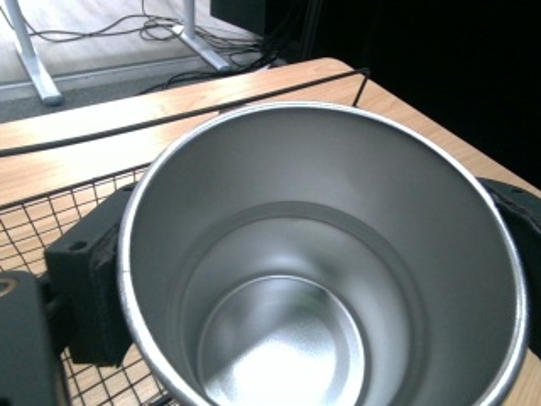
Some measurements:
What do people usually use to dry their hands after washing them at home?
A towel

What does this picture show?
A close view looking down into an empty, shiny metal cup between dark gripper parts, above a wooden table.

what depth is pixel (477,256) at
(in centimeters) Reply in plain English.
Around 7.9 cm.

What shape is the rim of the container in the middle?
Round

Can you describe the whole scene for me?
An empty silver metal cup fills much of the view, with black gripper parts on either side of it. Below it is a light wooden tabletop with a black wire mesh basket. In the background there are pale table legs and loose dark cables on the floor.

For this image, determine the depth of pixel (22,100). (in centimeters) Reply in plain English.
139.8 cm.

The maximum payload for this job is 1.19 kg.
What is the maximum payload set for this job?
1.19 kg

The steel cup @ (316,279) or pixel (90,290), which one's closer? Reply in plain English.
Looks like pixel (90,290).

